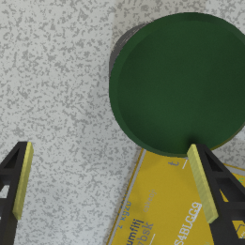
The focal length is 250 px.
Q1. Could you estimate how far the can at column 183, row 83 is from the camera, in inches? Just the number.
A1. 4.9

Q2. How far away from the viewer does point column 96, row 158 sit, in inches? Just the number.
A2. 10.1

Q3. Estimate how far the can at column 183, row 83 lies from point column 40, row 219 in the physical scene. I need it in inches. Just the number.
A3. 9.2

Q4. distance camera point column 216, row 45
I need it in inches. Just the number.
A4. 4.7

